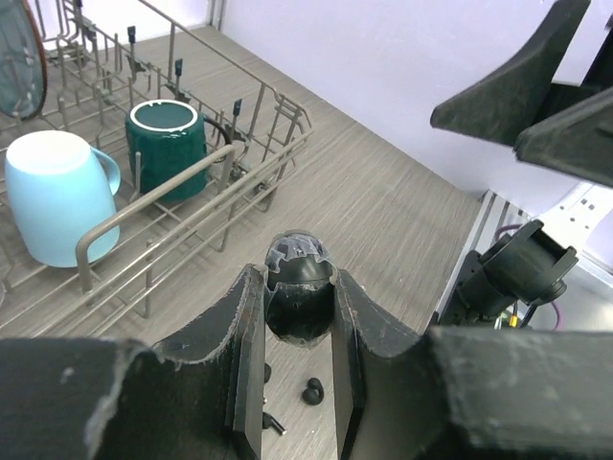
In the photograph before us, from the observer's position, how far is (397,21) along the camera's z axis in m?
0.664

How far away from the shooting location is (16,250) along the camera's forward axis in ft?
1.222

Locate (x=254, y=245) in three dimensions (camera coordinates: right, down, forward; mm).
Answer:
(-68, 18, 485)

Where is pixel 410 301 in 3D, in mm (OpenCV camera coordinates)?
(139, 94, 507)

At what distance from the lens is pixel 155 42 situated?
2.356ft

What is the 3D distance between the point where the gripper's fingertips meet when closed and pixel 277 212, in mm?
391

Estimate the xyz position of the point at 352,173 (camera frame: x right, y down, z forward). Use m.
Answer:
(0.078, -0.100, 0.650)

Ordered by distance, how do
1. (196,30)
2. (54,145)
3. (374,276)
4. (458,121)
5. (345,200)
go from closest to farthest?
(458,121) → (54,145) → (374,276) → (345,200) → (196,30)

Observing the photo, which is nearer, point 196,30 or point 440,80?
point 440,80

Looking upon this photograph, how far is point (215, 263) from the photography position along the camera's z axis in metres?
0.451

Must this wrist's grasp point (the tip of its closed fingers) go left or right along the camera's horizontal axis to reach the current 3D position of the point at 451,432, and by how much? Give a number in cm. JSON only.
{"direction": "right", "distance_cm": 1.6}

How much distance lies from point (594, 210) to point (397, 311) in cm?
25.7

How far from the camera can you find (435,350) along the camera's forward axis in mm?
36

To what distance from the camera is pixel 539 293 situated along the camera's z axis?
41.5 cm

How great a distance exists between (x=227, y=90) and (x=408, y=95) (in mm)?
341

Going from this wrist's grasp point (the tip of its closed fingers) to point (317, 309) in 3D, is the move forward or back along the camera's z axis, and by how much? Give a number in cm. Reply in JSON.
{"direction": "back", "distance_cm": 2.6}

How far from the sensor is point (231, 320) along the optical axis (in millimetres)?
91

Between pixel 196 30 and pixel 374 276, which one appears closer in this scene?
pixel 374 276

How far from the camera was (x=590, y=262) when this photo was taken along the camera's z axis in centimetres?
69.1

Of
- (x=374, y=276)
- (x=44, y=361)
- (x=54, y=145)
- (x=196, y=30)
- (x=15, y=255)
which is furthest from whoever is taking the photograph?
(x=196, y=30)

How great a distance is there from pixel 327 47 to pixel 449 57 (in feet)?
0.807

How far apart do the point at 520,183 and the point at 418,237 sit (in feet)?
0.932

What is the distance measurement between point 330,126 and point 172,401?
71.7 cm

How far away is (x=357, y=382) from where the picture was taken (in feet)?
0.244

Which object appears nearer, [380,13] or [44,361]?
[44,361]

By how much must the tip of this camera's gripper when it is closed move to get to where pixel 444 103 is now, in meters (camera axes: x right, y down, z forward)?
(0.094, -0.103, 0.099)

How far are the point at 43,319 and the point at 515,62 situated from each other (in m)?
0.444
